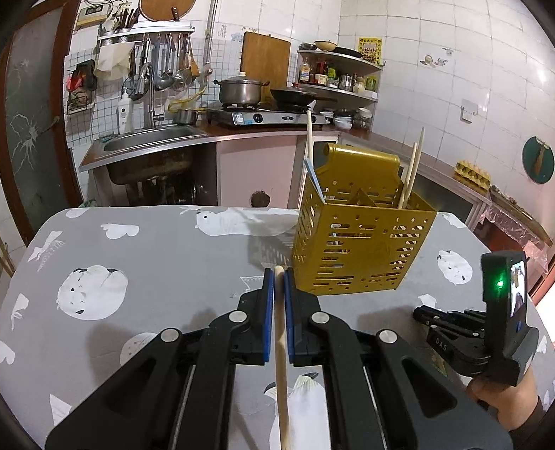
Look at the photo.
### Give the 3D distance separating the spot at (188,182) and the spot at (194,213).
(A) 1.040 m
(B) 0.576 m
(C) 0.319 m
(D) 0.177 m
A

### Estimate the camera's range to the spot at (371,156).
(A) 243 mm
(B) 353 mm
A

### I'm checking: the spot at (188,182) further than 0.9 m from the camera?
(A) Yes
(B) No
A

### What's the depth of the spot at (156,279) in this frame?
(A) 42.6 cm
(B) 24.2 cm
B

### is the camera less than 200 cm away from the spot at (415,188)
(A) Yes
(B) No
A

